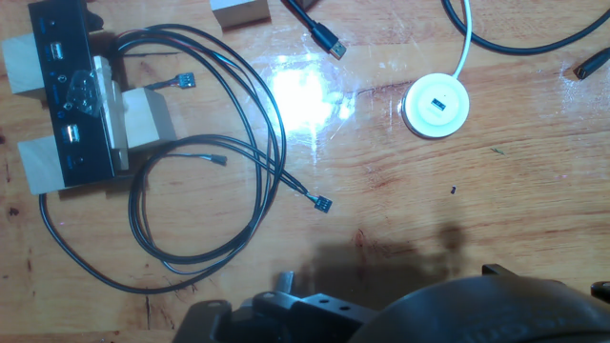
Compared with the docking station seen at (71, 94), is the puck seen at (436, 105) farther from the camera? Yes
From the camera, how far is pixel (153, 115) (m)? 0.380
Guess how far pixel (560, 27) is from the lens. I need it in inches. 16.5
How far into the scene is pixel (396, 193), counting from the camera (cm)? 42.6
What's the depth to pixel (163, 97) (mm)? 423
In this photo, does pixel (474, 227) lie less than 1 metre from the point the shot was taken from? Yes
